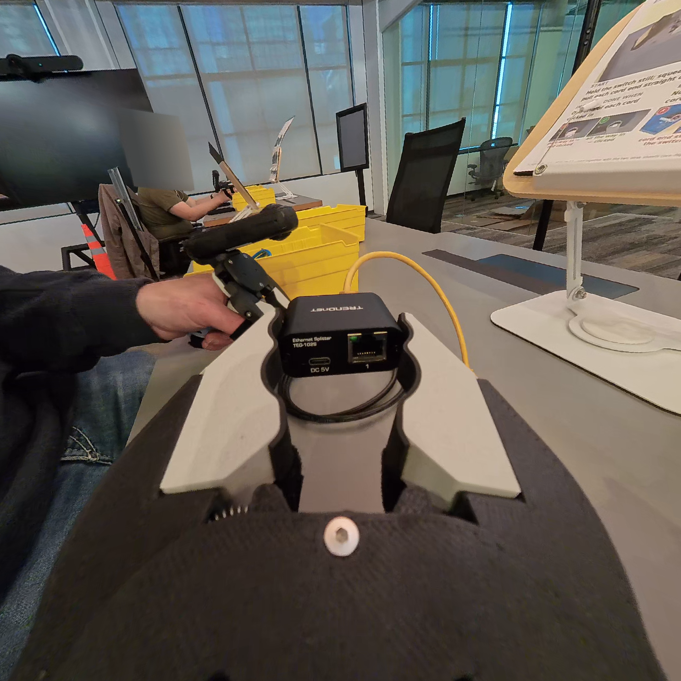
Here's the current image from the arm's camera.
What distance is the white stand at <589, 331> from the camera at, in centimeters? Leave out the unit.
32.9
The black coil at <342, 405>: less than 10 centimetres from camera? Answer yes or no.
No
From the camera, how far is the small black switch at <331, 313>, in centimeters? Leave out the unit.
12.9
